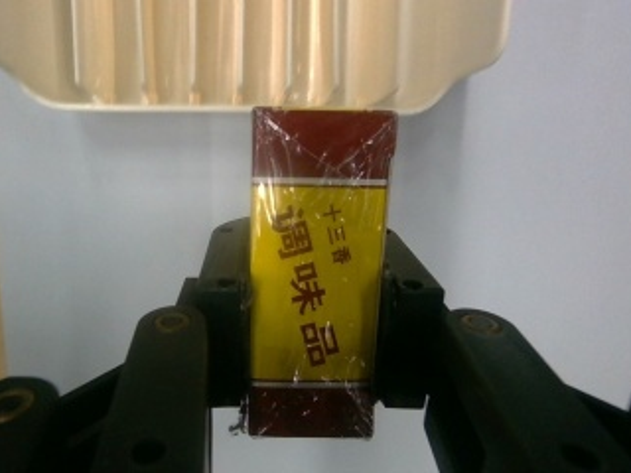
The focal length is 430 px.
The physical width of the packet comes out to 1.0 inches.
From the viewpoint of this photo, the packet is 3.1 inches away.
Judging from the image, the packet is about 2.5 inches long.
